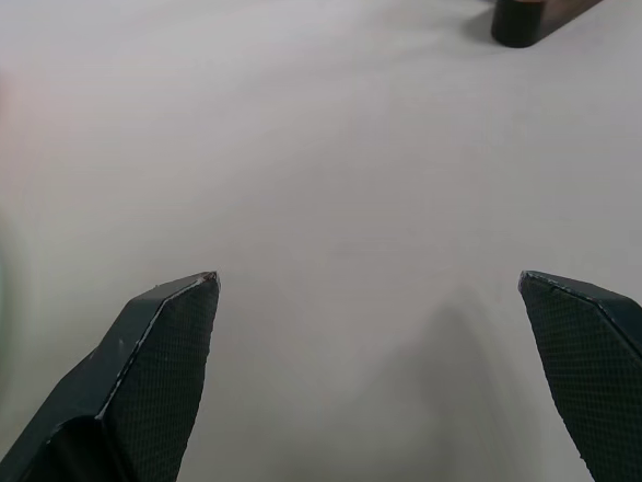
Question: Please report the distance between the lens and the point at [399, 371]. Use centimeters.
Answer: 11.0 centimeters

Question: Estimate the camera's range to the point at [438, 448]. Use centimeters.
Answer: 9.6 centimeters

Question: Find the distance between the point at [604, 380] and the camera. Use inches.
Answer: 2.7 inches

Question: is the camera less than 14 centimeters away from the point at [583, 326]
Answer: yep

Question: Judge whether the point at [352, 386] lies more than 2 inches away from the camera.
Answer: yep

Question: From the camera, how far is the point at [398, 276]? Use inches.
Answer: 5.0 inches

